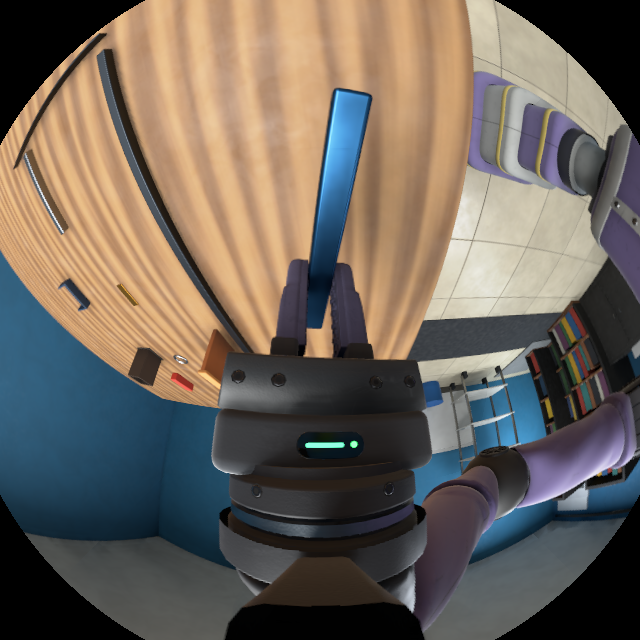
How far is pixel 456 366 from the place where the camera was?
7.662 ft

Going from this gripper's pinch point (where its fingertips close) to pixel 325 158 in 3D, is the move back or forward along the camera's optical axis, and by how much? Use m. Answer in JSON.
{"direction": "back", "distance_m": 0.061}

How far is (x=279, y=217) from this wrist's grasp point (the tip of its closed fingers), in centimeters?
12.3

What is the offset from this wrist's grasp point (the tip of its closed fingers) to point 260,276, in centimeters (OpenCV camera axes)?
(-7.8, -2.9, 15.2)

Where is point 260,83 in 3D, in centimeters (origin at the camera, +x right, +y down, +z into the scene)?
(-4.8, -19.2, 9.9)

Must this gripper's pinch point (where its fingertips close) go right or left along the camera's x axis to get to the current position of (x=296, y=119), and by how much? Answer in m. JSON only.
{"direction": "left", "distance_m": 0.019}

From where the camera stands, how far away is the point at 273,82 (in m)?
0.10

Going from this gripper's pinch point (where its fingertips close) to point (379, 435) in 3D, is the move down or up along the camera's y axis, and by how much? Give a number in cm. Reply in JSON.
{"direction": "down", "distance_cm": 6.3}

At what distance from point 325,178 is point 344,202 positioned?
0.01m

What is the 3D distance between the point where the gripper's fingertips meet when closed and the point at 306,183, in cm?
11.5

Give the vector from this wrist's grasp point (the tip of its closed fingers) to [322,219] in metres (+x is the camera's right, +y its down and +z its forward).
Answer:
(0.001, -0.015, -0.040)

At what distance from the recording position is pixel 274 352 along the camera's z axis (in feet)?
0.26

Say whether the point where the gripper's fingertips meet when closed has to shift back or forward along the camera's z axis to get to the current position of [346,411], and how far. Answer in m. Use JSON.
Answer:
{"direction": "back", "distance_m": 0.065}

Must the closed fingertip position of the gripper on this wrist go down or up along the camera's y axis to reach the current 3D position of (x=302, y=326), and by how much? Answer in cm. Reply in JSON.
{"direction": "down", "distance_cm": 3.1}

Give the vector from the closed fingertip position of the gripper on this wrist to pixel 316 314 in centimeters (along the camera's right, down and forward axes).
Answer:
(-0.2, 2.5, 1.3)

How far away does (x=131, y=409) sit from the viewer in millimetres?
2308

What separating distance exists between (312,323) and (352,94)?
130 millimetres

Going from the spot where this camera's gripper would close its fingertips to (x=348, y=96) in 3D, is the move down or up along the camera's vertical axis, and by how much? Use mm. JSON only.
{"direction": "up", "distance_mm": 46}

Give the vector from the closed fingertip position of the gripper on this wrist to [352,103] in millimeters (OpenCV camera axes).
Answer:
(11, -44, -79)

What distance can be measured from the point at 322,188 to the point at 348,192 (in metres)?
0.01
